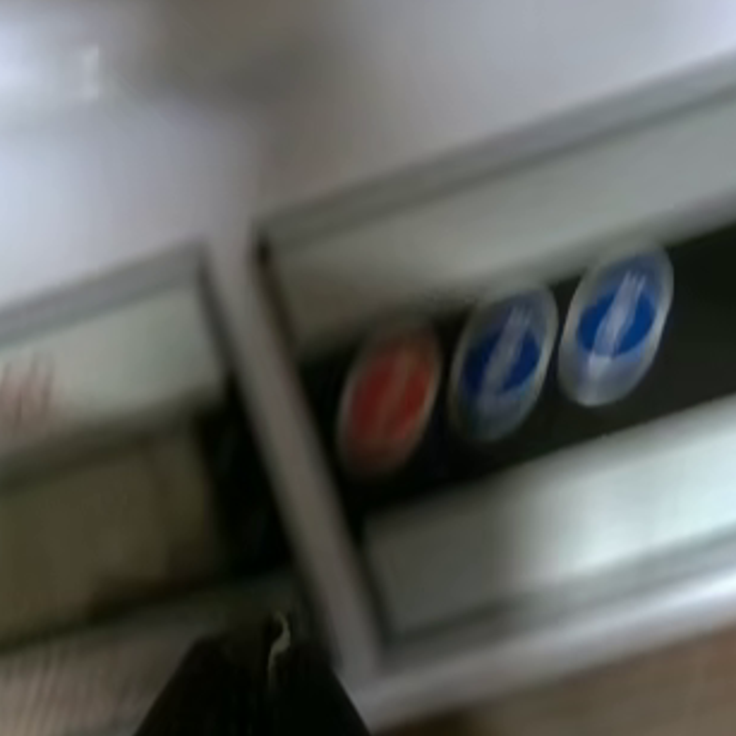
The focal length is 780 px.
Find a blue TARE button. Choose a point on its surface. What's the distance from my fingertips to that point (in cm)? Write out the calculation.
Where the fingertips would meet: pixel (252, 687), depth ≈ 9.5 cm
Blue TARE button: pixel (617, 317), depth ≈ 9.5 cm
Forward = object depth − fingertip depth = 9.5 − 9.5 = 0.0 cm
Right of the fingertips ≈ 4.4 cm
Down from the fingertips ≈ -4.5 cm
Distance = √(forward² + right² + down²) = √(0.0² + 4.4² + (-4.5)²) = 6.3 cm
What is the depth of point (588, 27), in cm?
9.4
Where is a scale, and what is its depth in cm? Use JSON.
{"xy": [391, 336], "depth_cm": 9.6}
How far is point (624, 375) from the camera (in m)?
0.095
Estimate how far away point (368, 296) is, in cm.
9.7
